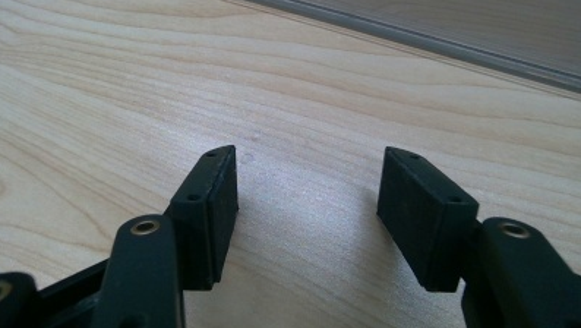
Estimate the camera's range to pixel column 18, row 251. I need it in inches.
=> 4.0 in.
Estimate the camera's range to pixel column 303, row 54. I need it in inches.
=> 5.8 in.
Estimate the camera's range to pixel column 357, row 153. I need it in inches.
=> 4.9 in.
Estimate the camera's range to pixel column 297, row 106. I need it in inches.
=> 5.3 in.
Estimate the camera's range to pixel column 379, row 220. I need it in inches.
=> 4.4 in.
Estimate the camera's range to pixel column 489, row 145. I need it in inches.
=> 5.0 in.
